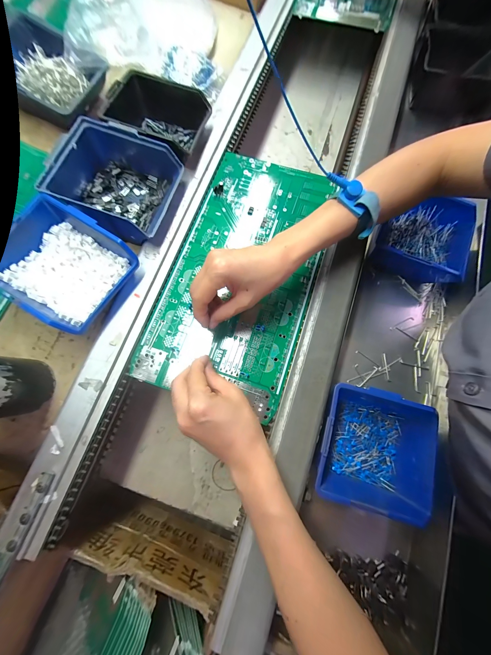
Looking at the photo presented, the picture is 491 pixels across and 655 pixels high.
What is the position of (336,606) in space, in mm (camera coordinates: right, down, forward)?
(71, 218, 191)

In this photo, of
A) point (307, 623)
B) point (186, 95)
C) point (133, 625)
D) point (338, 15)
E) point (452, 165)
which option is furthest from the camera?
point (338, 15)

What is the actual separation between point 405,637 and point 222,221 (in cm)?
53.8

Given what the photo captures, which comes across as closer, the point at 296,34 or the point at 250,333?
the point at 250,333

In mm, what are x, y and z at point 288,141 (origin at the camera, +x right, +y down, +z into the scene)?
(92, -399, 523)

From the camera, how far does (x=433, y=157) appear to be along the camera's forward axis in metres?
0.249

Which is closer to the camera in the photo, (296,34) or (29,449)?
(29,449)

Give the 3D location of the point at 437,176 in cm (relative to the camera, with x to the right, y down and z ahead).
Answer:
(19.9, -15.7, 25.4)

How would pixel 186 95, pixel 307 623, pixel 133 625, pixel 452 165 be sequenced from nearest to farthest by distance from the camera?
1. pixel 307 623
2. pixel 452 165
3. pixel 133 625
4. pixel 186 95

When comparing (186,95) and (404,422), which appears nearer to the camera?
(404,422)

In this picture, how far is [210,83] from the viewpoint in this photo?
1.347ft

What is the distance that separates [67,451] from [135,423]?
0.407 ft

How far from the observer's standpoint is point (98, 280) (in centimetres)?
30.8

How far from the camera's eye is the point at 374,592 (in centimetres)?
27.6

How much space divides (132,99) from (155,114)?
3.6 cm

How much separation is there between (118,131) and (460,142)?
0.391 metres

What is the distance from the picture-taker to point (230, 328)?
314mm

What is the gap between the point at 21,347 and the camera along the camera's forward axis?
0.306m

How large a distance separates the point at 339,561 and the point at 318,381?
0.703 ft

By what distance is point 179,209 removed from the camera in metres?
0.343

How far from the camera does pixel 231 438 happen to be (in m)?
0.228

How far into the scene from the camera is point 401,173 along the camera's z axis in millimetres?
262

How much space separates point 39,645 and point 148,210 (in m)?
0.642
